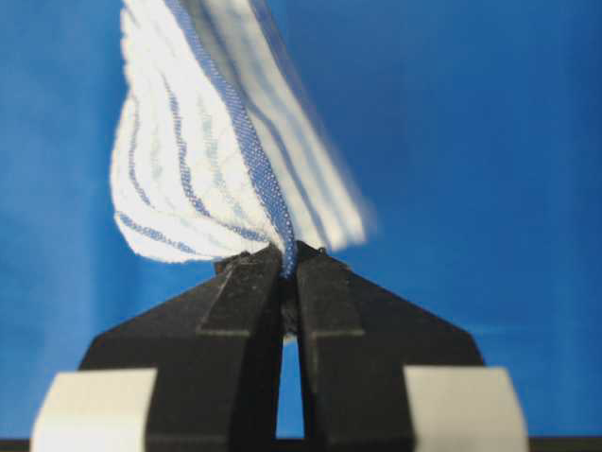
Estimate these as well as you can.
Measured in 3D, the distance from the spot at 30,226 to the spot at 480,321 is 0.283 m.
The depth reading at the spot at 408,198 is 0.393 m.
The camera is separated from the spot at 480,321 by 0.395 m.
